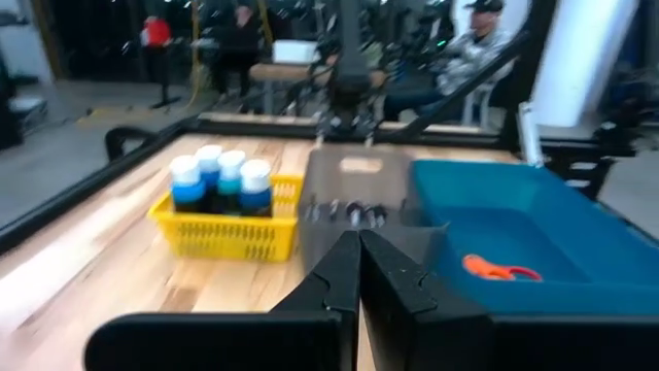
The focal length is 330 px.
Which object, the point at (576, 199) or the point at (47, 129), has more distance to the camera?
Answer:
the point at (47, 129)
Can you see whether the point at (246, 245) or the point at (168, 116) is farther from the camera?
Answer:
the point at (168, 116)
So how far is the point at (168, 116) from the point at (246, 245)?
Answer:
437.1 cm
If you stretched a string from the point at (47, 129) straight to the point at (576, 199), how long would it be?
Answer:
465.0 cm
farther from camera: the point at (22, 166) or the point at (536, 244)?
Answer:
the point at (22, 166)
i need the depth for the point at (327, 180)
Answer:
47.0 cm
